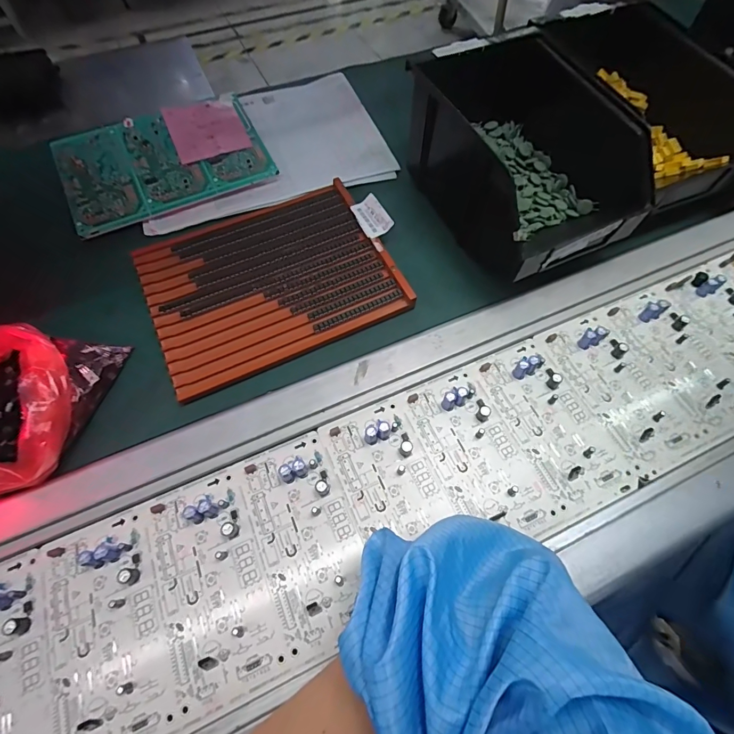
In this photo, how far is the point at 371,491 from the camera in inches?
13.08

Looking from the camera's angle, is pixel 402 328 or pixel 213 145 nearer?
pixel 402 328

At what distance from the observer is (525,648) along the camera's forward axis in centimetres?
17.2

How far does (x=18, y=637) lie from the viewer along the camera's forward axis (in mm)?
280

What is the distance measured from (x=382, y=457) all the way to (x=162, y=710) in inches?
8.80

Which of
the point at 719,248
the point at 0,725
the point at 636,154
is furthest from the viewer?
the point at 719,248

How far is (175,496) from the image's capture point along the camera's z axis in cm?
32.9

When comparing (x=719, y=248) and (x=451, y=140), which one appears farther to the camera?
(x=719, y=248)

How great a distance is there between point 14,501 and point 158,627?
0.518ft

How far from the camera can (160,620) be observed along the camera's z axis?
11.32 inches

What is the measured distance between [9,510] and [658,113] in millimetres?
759

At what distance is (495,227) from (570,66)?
183 millimetres

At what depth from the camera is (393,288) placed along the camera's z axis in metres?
0.403

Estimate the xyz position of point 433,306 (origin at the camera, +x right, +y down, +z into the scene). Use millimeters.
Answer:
(67, -61, 405)

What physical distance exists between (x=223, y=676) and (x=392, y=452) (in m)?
0.196

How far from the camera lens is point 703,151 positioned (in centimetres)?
43.8

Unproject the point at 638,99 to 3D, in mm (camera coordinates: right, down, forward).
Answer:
(318, -313, 472)

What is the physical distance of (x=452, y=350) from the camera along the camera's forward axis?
38.5 centimetres

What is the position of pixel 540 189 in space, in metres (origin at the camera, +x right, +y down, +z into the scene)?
(0.194, -0.198, 0.450)

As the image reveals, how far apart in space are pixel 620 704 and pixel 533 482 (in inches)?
6.76

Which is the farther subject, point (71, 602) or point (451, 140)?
point (451, 140)

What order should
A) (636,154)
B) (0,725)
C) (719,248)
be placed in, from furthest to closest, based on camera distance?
(719,248), (636,154), (0,725)

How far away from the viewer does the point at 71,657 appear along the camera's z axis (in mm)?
276
